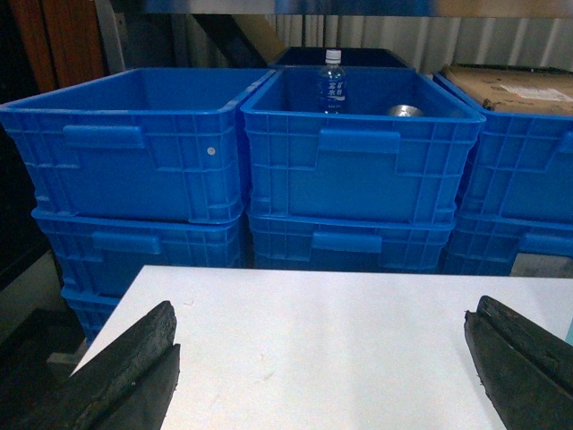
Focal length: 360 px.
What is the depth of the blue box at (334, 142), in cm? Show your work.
True size: about 29.2 cm
Edges: (250, 140), (470, 147)
Size in pixels = sqrt((470 - 250)^2 + (147 - 140)^2) = 220 px
Distance = focal length * true size / size in pixels = 360 * 29.2 / 220 = 47.8 cm
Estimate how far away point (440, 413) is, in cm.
33.9
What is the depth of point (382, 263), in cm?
57.2
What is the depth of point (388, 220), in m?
0.54
